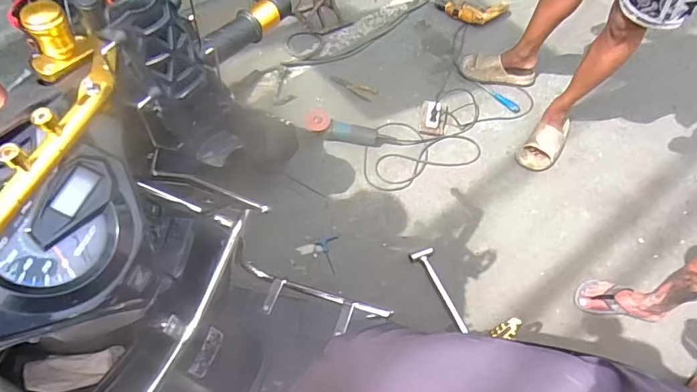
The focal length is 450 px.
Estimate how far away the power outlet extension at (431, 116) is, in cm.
169.4
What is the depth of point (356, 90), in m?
1.779
